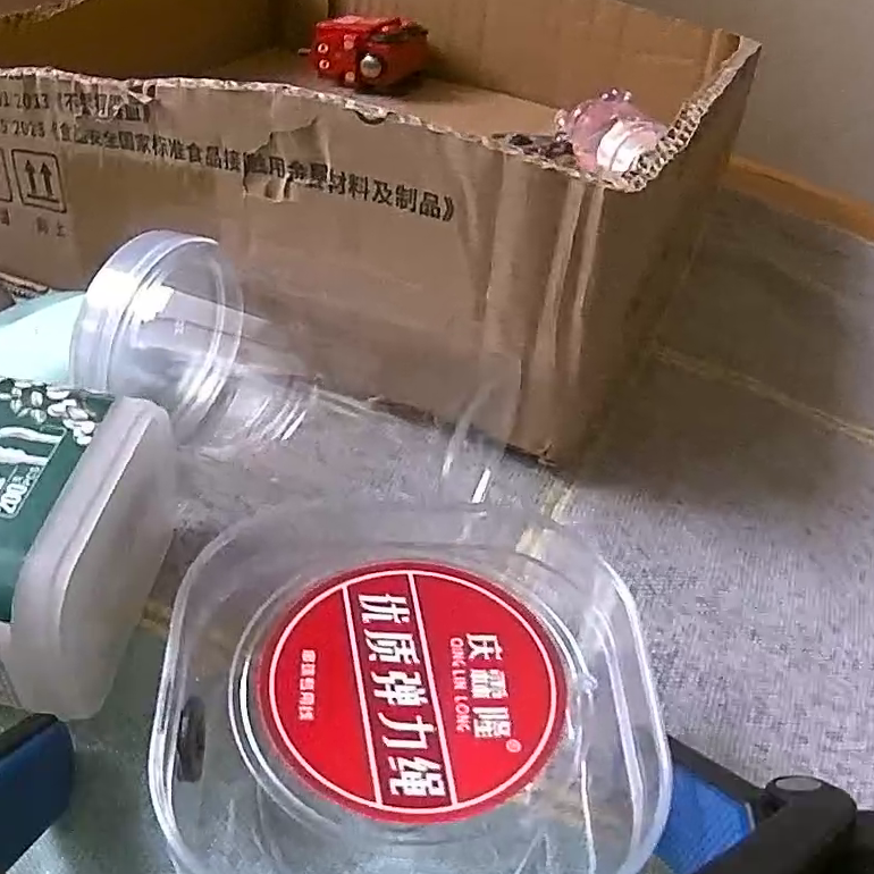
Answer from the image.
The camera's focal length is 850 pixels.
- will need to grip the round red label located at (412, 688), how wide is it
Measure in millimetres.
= 44
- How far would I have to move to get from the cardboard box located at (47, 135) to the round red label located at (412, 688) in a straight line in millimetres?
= 184
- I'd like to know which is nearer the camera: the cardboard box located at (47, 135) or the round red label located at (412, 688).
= round red label
